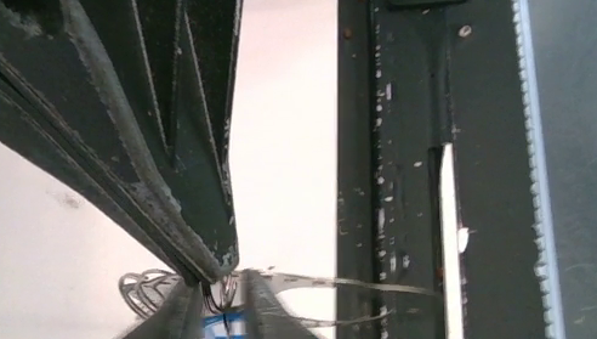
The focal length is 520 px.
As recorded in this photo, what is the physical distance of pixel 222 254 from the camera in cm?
12.5

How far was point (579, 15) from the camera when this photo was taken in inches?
19.38

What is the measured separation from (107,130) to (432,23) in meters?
0.46

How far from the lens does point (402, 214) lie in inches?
17.33

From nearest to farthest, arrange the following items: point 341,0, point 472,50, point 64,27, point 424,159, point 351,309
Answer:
point 64,27 < point 351,309 < point 424,159 < point 472,50 < point 341,0

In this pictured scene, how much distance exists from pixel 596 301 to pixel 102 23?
0.42 meters

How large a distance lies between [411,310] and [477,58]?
8.88 inches

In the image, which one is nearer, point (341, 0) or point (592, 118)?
point (592, 118)

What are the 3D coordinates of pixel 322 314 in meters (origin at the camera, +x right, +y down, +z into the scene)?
(0.019, 0.117, 0.420)

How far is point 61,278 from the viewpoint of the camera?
445mm

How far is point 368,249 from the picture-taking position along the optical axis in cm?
43.7

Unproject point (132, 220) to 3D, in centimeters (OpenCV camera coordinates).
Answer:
(-3.5, 1.1, 10.7)

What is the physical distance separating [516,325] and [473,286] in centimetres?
4.0

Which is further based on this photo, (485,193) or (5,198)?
(5,198)

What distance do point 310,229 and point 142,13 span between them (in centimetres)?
35.6

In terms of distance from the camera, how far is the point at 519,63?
18.86 inches

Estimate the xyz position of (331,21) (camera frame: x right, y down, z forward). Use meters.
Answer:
(0.029, -0.140, 0.520)

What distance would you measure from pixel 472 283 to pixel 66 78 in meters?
0.39

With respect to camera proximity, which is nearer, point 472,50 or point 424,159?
point 424,159

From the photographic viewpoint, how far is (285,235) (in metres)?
0.45

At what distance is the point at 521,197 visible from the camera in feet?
1.43

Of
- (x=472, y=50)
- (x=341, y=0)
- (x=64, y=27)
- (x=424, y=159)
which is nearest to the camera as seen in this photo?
(x=64, y=27)

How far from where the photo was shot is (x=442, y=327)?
0.41 metres
